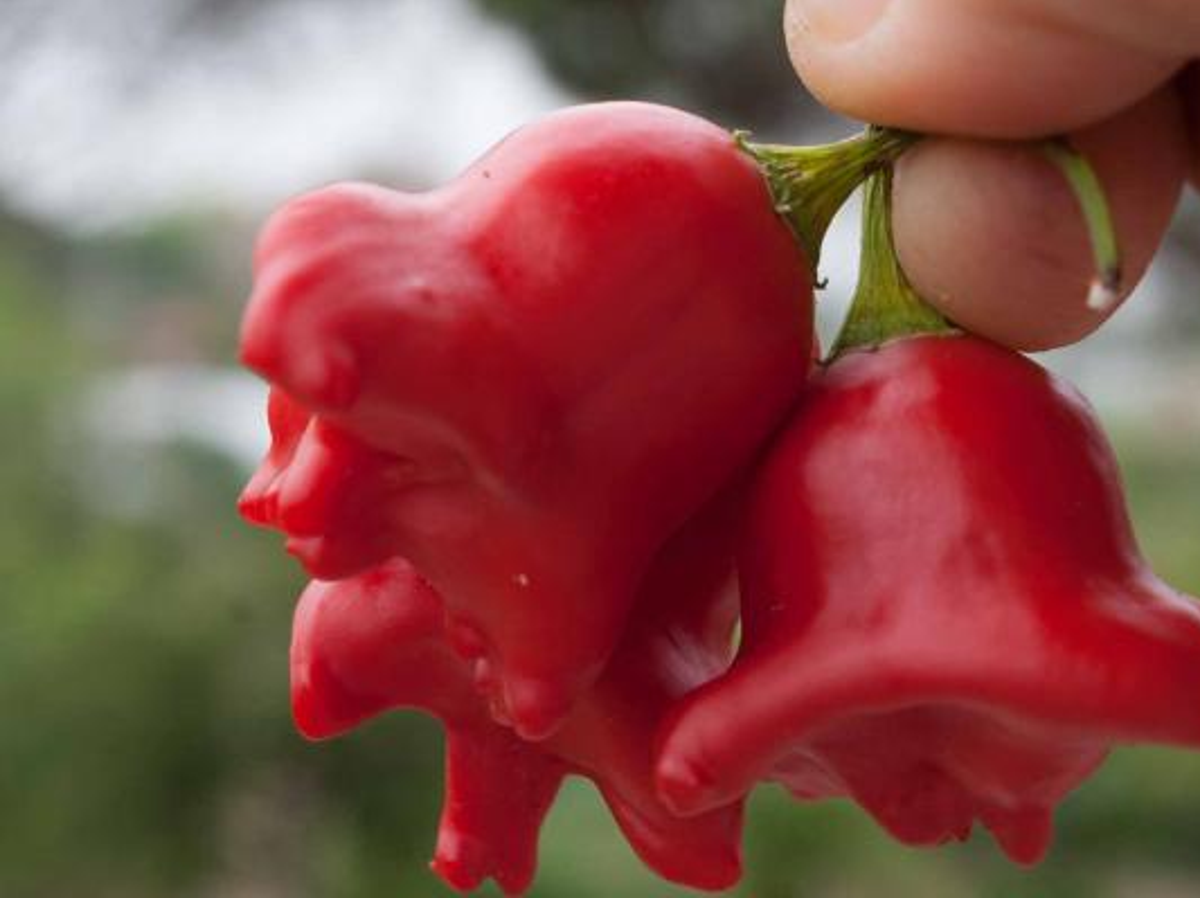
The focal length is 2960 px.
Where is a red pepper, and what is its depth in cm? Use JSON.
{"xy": [955, 611], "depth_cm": 21.0}
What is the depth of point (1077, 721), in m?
0.206
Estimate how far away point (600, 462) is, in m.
0.215
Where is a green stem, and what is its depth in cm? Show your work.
Position in the image: (883, 282)
Edge pixels: (879, 169), (883, 340)
Size in the image = √((883 - 879)² + (340 - 169)²) = 171 px
Physical size ≈ 1.3 cm
Distance from the camera = focal length · physical size / size in the image = 2960 · 1.3 / 171 = 22.5 cm
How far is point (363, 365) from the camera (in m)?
0.202
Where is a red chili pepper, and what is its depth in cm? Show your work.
Position in the image: (534, 374)
Edge pixels: (350, 572), (728, 136)
Size in the image = √((728 - 350)² + (572 - 136)²) = 577 px
Physical size ≈ 4.2 cm
Distance from the camera = focal length · physical size / size in the image = 2960 · 4.2 / 577 = 21.5 cm
